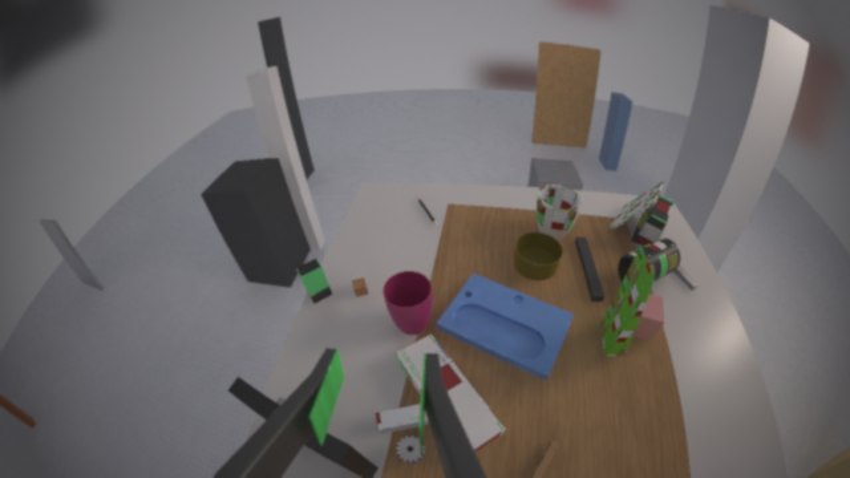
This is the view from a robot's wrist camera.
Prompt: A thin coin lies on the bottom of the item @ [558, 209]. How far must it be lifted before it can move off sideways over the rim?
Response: Approximately 8.0 cm.

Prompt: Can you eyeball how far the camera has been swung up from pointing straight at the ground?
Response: Approximately 49°.

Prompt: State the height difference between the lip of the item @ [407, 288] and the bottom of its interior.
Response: Approximately 7.8 cm.

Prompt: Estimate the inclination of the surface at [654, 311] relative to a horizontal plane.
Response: Approximately 1°.

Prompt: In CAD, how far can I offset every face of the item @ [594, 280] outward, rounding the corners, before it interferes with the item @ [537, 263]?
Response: Approximately 4.7 cm.

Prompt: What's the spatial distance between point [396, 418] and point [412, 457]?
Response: Approximately 5.4 cm.

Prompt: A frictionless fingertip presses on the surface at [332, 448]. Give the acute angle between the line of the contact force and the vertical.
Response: Approximately 0°.

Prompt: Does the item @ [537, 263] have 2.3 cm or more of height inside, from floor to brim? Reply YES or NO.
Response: YES.

